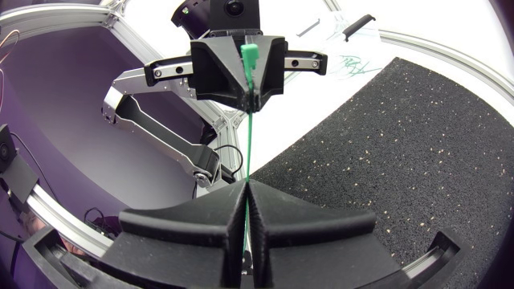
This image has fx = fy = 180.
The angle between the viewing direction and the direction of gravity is 59°.
